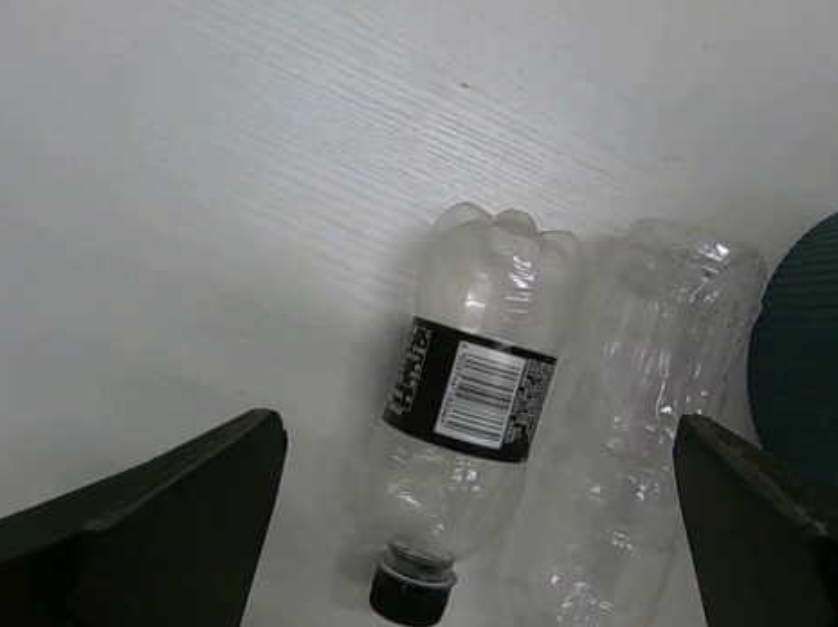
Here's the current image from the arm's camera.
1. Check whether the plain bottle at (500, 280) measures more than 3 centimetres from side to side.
Yes
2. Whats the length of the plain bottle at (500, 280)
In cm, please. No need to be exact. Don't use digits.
Sixteen centimetres
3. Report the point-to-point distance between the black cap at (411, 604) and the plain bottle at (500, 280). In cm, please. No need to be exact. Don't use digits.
Twelve centimetres
